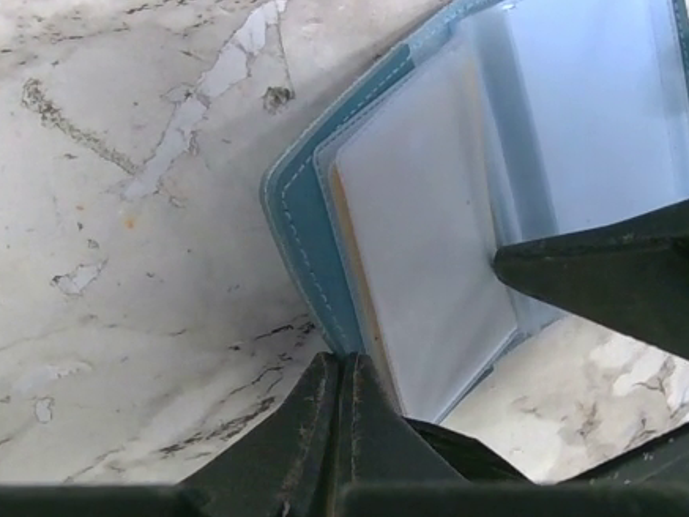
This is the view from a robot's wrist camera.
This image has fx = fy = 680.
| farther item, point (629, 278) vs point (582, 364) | Point (582, 364) |
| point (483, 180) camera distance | 18cm |
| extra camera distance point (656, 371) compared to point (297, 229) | 12cm |
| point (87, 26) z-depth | 14cm |
